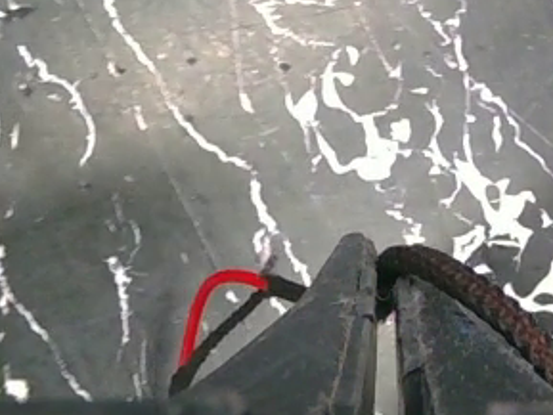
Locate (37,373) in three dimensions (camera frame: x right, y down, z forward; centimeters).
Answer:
(-7.2, 5.1, 27.0)

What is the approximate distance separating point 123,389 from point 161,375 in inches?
0.48

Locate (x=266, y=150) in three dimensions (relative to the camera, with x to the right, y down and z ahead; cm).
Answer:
(-0.2, -1.9, 27.6)

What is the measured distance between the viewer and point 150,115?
10.62 inches

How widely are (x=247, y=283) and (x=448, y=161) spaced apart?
81 millimetres

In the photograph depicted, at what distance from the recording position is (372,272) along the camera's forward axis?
0.414 ft

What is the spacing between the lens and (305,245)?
28.0cm

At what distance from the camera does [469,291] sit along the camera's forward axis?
0.12 metres

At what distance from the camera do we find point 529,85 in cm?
28.8

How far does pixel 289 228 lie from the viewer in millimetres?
279

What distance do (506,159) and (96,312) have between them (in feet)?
0.48

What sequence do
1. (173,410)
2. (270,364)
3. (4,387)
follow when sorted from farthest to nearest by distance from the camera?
(4,387) > (270,364) > (173,410)

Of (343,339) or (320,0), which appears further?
(320,0)

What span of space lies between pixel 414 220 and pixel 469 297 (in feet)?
0.57

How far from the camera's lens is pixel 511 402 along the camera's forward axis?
0.07m

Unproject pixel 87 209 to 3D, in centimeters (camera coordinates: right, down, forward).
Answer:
(-5.7, 0.0, 26.9)

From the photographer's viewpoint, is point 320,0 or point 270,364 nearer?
point 270,364

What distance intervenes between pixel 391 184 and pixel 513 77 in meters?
0.06

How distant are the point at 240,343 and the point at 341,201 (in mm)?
57

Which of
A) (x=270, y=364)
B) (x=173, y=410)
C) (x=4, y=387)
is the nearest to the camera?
(x=173, y=410)

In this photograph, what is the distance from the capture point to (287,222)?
0.28 metres

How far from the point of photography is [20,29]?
0.861ft
